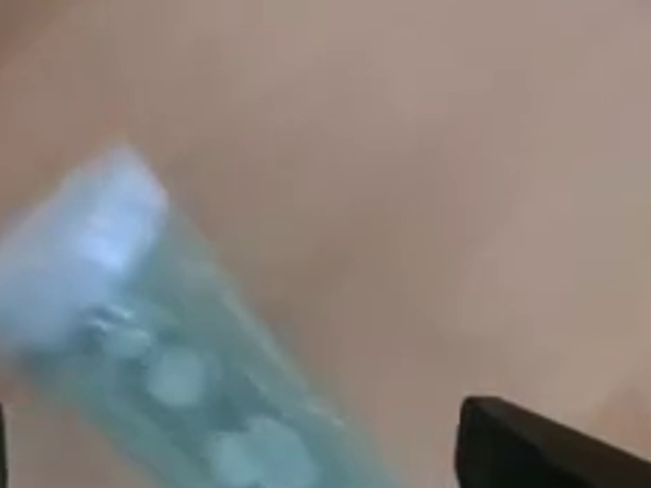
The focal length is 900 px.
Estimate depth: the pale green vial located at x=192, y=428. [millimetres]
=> Close to 119 mm.
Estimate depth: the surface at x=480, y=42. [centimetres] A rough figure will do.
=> Roughly 12 cm from the viewpoint.
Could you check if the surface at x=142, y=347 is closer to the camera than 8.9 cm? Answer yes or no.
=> no
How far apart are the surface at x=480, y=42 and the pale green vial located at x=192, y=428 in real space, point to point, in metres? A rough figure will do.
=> Somewhere around 0.06 m.
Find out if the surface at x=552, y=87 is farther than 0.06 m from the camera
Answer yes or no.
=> yes
